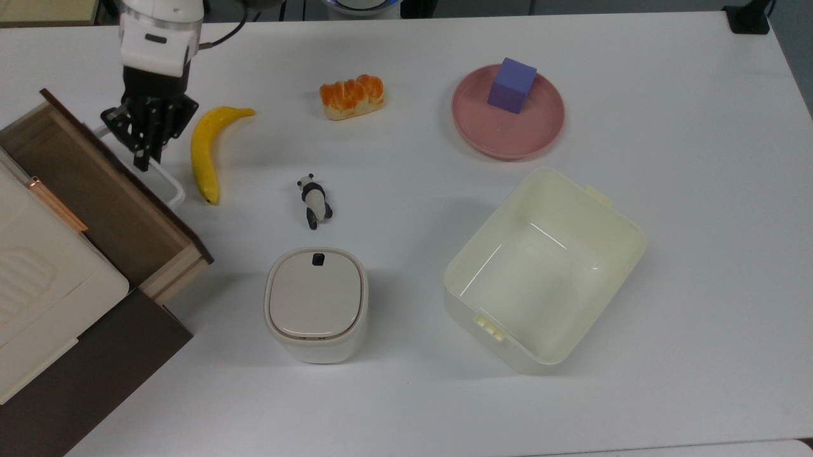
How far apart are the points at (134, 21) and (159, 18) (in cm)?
2.6
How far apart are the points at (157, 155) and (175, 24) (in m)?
0.21
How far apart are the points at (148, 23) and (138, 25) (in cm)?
1.1
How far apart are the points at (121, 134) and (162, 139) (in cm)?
6.8
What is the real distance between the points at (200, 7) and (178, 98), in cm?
13.9
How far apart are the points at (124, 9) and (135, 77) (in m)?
0.08
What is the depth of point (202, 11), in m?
0.66
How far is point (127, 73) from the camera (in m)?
0.67
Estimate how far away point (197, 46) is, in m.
0.67
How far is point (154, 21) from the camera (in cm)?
61.8
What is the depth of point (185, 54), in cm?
62.1
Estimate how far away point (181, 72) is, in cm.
62.0
